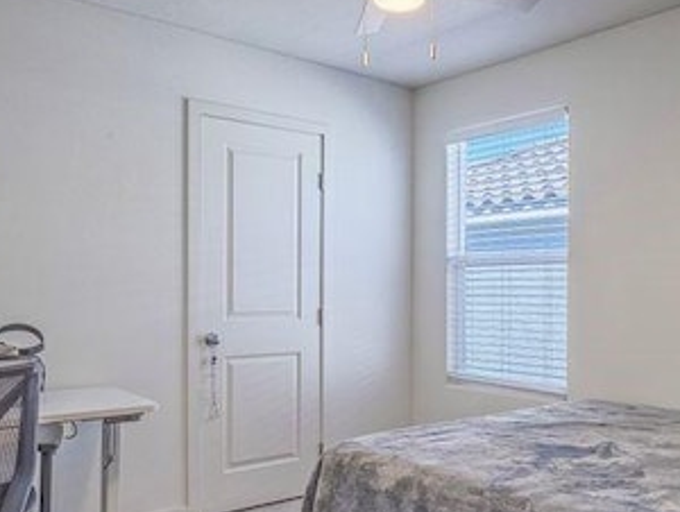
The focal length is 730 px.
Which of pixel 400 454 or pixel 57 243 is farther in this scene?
pixel 57 243

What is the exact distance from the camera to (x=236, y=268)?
4.07 meters

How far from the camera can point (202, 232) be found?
3952mm

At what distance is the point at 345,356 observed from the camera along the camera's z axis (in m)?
4.46

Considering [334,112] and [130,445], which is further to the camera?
[334,112]

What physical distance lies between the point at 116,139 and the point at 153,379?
118 cm

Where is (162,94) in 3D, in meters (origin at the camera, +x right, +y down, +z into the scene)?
(-0.86, -0.80, 3.86)

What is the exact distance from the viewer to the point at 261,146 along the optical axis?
4151mm

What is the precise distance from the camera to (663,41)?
3.36 m

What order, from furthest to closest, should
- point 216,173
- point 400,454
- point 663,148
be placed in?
point 216,173 > point 663,148 > point 400,454

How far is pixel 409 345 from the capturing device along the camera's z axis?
477 centimetres

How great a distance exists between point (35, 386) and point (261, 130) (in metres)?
2.13

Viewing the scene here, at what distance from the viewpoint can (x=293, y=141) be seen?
427cm

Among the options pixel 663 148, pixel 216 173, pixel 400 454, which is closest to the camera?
pixel 400 454

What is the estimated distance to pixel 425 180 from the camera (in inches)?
186

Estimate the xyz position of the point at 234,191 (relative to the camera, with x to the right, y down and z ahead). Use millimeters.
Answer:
(-540, -338, 4060)

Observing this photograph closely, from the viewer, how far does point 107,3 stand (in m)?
3.65

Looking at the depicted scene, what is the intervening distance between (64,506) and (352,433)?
5.40ft

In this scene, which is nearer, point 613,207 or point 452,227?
point 613,207

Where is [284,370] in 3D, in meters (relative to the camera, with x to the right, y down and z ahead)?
(-0.30, 0.66, 4.21)

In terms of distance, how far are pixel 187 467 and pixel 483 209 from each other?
221 centimetres

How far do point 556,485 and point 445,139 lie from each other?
115 inches

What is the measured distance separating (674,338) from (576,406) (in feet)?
1.86
